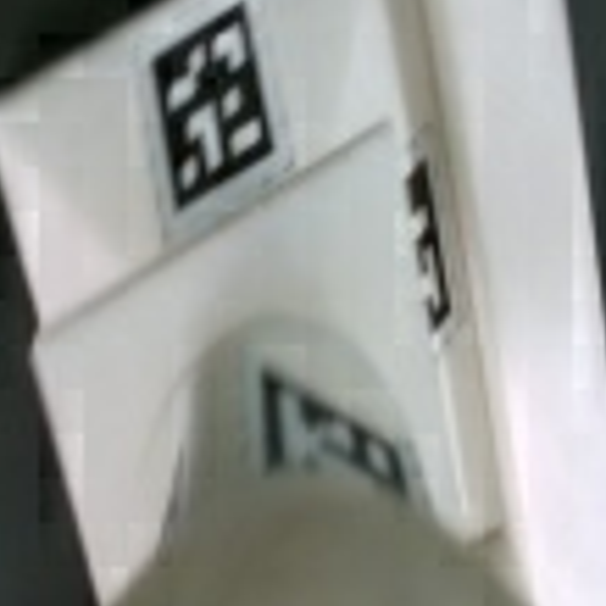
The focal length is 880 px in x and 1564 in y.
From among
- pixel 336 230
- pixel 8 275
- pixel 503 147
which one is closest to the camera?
pixel 336 230

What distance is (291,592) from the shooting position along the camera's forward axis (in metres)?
0.073

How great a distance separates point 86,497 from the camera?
132mm

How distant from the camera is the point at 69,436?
0.130m

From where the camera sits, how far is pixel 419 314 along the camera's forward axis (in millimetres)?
130

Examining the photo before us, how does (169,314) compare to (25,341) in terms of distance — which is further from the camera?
(25,341)

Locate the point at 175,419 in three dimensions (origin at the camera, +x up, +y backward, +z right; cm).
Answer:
(-1.0, -13.0, -1.9)

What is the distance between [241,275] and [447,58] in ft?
0.180

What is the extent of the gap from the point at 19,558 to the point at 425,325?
4.44 inches

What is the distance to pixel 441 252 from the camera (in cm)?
18.3

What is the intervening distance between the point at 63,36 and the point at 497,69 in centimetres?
8.8

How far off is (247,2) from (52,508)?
0.262ft

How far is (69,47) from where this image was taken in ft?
0.598

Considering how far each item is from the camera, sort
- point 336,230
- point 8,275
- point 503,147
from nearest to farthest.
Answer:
1. point 336,230
2. point 503,147
3. point 8,275

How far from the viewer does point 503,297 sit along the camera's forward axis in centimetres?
16.8

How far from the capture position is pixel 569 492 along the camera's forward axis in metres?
0.176

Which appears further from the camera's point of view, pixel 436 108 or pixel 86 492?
pixel 436 108

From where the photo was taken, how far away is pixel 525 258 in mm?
167

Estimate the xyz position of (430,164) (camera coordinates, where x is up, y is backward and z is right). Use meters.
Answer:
(0.016, -0.180, 0.026)

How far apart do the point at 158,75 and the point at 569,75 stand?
78mm

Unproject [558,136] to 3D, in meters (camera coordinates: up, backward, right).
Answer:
(0.017, -0.163, 0.048)

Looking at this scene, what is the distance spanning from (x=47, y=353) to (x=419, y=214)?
0.270 ft

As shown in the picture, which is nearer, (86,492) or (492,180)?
(86,492)
